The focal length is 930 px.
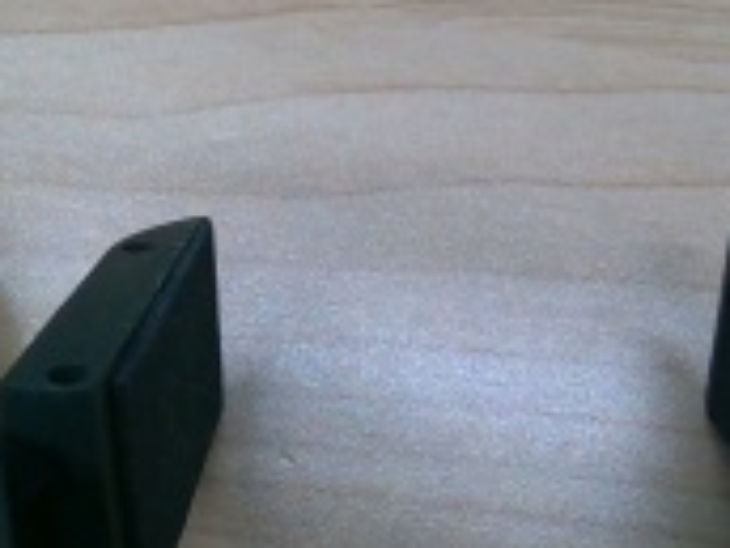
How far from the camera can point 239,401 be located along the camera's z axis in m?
0.110

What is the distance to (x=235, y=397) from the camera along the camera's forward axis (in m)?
0.110

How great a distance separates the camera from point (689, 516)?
0.335ft

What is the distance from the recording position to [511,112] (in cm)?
12.8

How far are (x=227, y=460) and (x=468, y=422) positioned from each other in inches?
1.11

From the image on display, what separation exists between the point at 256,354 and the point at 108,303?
0.037 meters

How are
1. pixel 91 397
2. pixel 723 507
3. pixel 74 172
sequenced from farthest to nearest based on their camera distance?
pixel 74 172 > pixel 723 507 > pixel 91 397

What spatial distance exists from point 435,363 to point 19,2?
84mm

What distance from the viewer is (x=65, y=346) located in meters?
0.070

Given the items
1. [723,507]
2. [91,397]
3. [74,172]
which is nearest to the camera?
[91,397]

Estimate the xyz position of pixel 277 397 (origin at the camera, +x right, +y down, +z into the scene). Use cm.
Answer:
(-1.0, 1.5, 11.0)

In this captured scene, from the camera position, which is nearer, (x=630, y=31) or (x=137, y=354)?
(x=137, y=354)

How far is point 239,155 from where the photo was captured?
12.6 centimetres

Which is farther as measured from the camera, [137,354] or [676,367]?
[676,367]

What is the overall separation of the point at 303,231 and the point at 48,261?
3.3 cm

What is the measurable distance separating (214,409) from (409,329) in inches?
1.01

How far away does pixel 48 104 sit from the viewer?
0.130m

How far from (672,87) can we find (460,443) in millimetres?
61

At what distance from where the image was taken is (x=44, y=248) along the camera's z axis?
12.0cm

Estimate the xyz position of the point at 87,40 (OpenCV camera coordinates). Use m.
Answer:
(-0.040, -0.034, 0.135)

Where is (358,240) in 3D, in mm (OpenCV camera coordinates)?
(-1, -4, 119)

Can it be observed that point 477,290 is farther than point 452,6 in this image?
No

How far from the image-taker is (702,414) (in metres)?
0.108
